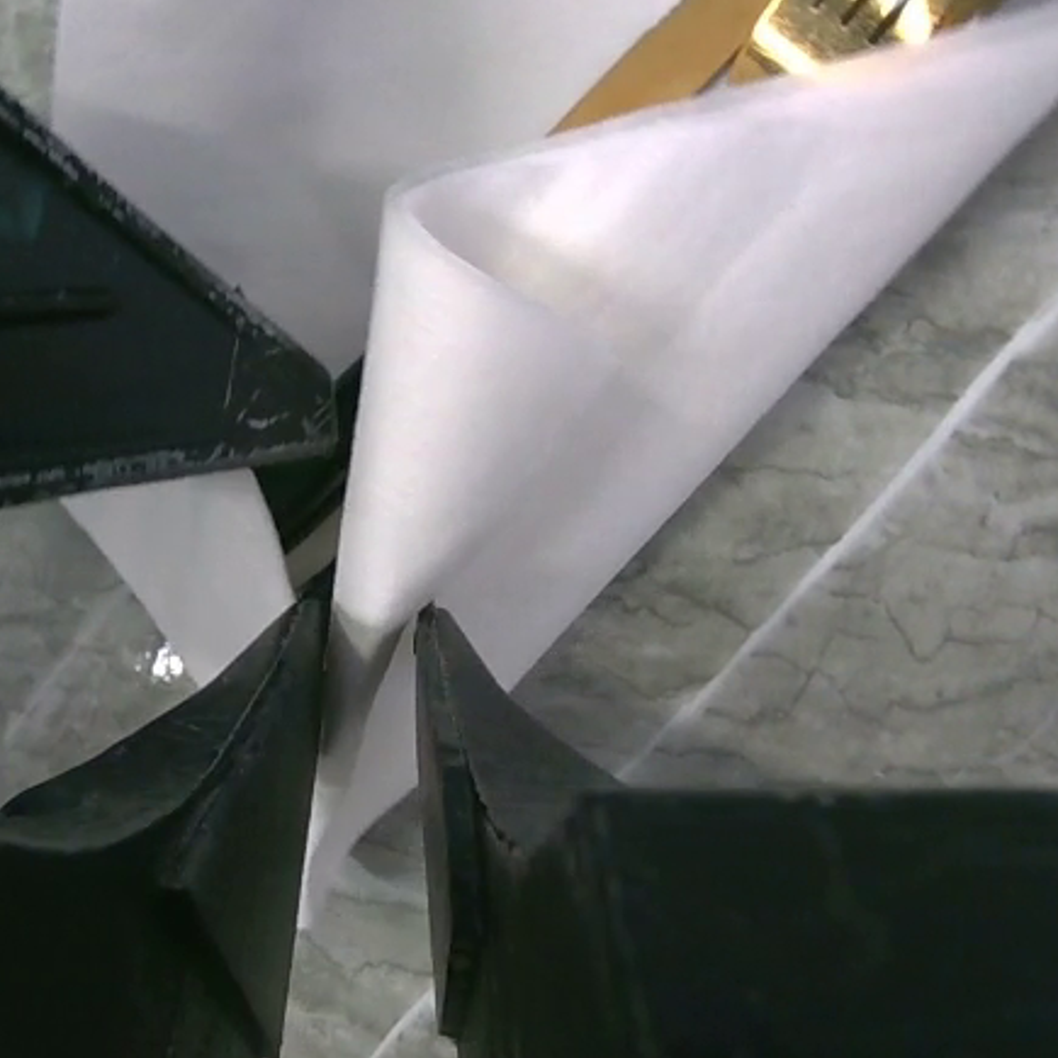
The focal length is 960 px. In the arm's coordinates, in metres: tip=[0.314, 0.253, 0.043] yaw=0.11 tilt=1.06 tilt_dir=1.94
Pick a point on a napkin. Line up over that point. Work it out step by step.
Napkin: pixel (577, 310)
Spot straight below the gripper: (363, 629)
Gap right in the picture ~ 0.036 m
Gap up in the picture ~ 0.045 m
Picture right, in the arm's axes = (cos(yaw), sin(yaw)) = (cos(0.11), sin(0.11)) = (0.994, 0.110)
Picture up, in the arm's axes = (-sin(yaw), cos(yaw)) = (-0.110, 0.994)
Move = gap right * picture right + gap up * picture up = 0.036 * (0.994, 0.110) + 0.045 * (-0.110, 0.994) = (0.031, 0.049) m
Target = tip + move = (0.314, 0.253) + (0.031, 0.049) = (0.345, 0.302) m
Length of the move = sqrt(0.031**2 + 0.049**2) = 0.058 m
Lined up before moving (within 0.02 m)? 0.058 >= 0.02, so no
